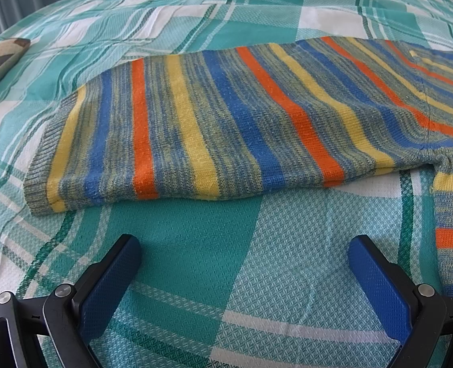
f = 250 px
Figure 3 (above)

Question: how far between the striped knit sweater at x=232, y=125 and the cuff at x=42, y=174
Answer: 11.5 centimetres

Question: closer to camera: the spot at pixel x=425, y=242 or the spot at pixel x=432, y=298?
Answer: the spot at pixel x=432, y=298

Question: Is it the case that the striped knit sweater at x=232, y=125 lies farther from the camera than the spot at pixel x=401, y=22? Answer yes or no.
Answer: no

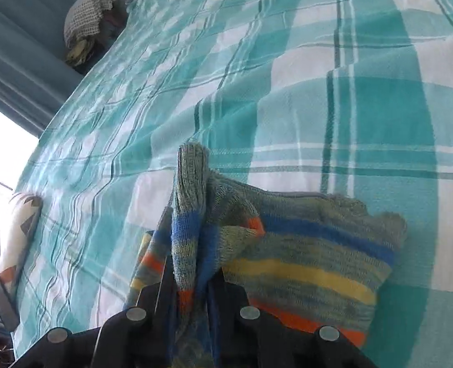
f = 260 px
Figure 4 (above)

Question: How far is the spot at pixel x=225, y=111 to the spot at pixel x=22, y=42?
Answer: 200.0 centimetres

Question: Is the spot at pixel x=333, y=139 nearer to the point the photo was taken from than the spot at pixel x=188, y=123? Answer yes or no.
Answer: yes

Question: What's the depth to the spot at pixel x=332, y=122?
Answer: 21.0 centimetres

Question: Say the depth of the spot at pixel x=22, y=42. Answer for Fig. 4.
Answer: 124.1 centimetres

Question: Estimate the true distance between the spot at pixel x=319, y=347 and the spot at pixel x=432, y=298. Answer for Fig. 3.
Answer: 4.6 centimetres

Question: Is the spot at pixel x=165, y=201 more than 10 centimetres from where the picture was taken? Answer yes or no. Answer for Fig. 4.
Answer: yes

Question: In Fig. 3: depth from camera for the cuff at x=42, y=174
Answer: 11.8 centimetres

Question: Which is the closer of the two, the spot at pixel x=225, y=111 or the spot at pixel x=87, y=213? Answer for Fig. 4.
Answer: the spot at pixel x=225, y=111

